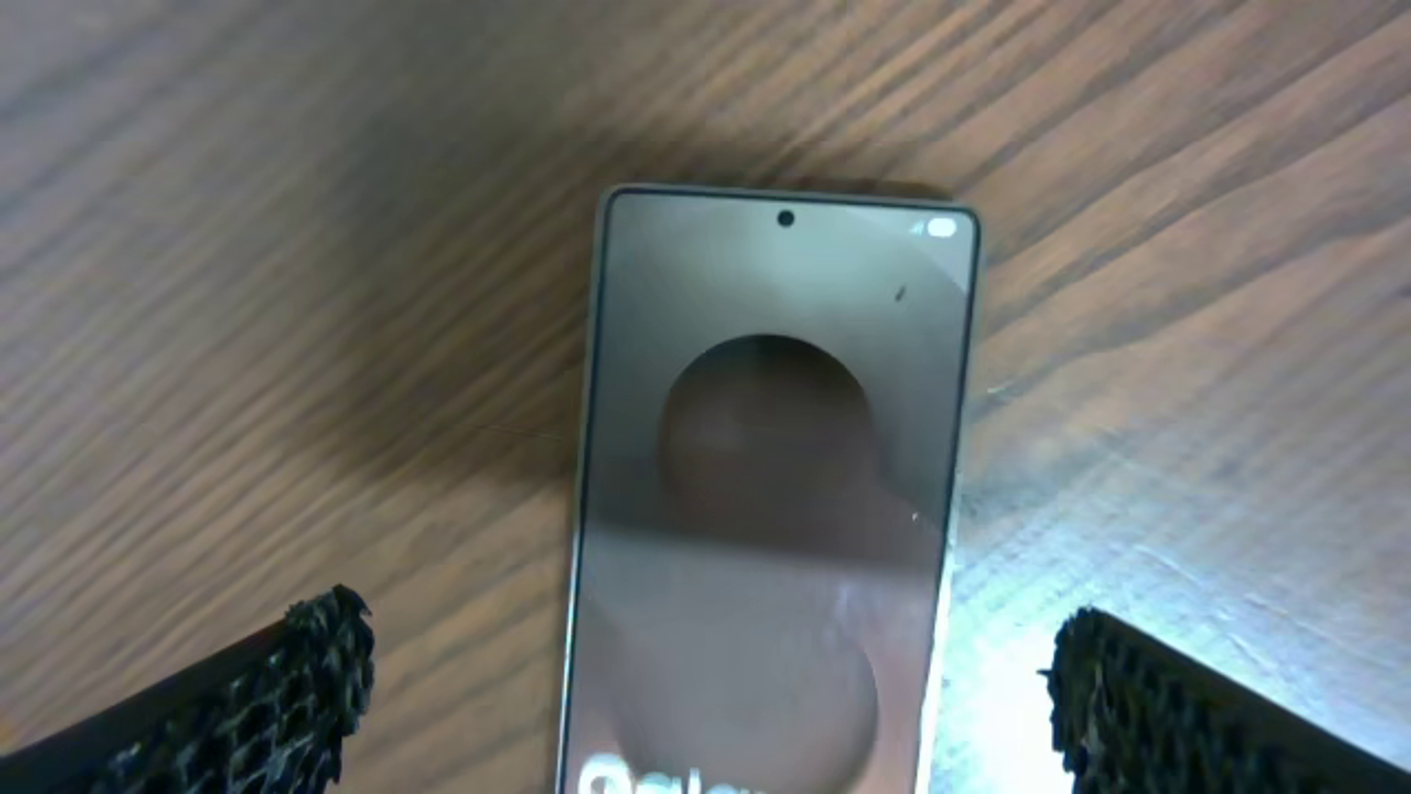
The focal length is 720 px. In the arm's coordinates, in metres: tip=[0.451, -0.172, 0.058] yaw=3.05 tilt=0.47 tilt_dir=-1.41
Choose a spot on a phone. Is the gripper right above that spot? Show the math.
Phone: at (781, 318)
Spot straight below the gripper: (738, 557)
Error right in the picture ≈ 0.008 m
Error up in the picture ≈ 0.050 m
Picture right, in the arm's axes = (cos(yaw), sin(yaw)) = (cos(3.05), sin(3.05)) = (-0.996, 0.091)
Picture up, in the arm's axes = (-sin(yaw), cos(yaw)) = (-0.091, -0.996)
Move = error right × picture right + error up × picture up = 0.008 × (-0.996, 0.091) + 0.050 × (-0.091, -0.996) = (-0.013, -0.049) m
Goal = tip + move = (0.451, -0.172) + (-0.013, -0.049) = (0.438, -0.221) m
Length of the move = √((-0.013)² + (-0.049)²) = 0.051 m
Lined up (within 0.02 m)? 0.051 ≥ 0.02, so no
